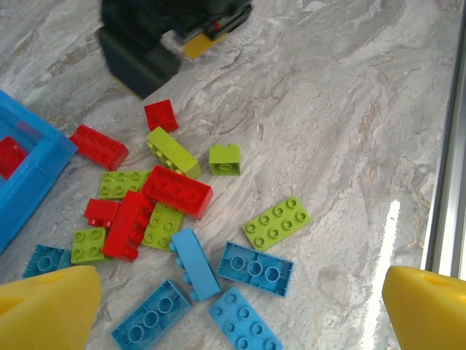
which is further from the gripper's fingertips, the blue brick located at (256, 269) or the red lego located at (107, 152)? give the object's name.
The red lego
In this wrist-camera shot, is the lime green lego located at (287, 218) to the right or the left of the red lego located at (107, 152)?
Right
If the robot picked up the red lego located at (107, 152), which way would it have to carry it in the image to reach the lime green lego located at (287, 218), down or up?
Down
